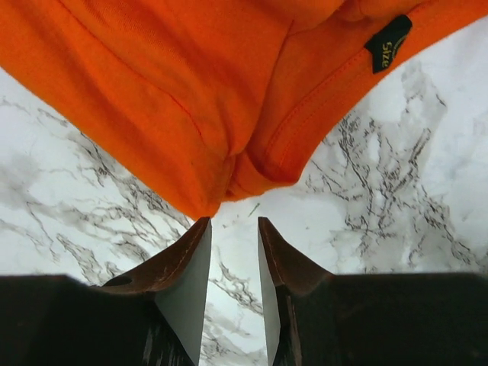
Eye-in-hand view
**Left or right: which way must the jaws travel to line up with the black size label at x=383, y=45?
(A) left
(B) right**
(B)

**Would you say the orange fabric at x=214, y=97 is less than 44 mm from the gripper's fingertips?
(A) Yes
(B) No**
(B)

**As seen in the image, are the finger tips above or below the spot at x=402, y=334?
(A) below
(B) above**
(B)

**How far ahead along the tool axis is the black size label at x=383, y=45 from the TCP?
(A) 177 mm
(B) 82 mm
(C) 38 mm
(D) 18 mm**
(C)

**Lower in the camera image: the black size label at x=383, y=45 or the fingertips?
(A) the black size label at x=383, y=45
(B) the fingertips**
(B)

